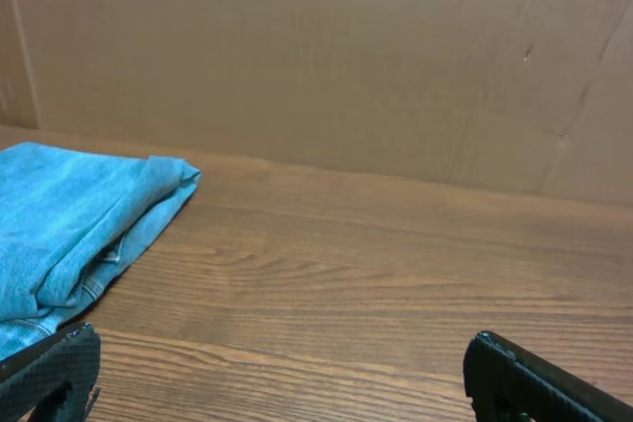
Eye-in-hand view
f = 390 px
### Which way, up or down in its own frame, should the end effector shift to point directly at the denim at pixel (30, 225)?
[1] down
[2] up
1

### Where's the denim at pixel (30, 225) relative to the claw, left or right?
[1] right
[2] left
2

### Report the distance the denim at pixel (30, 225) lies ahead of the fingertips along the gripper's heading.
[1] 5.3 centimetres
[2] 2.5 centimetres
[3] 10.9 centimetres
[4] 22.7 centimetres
4

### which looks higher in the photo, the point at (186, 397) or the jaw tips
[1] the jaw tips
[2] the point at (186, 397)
1

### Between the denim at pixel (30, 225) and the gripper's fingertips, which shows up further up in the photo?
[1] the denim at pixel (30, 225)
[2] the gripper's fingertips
1

